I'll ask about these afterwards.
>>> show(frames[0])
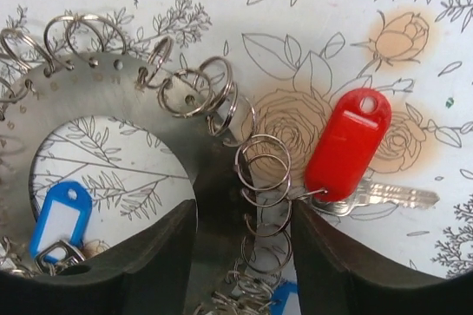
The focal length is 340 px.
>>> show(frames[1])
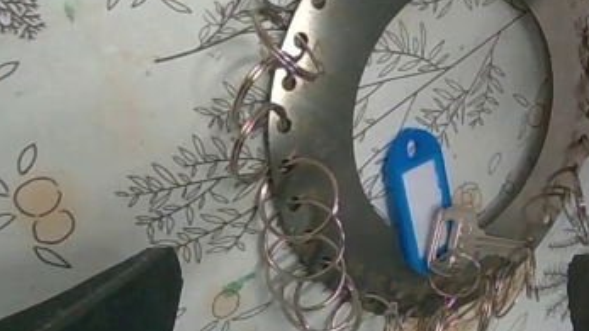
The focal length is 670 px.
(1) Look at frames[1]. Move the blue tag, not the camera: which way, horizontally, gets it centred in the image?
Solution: Left
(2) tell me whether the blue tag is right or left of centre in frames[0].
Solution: Left
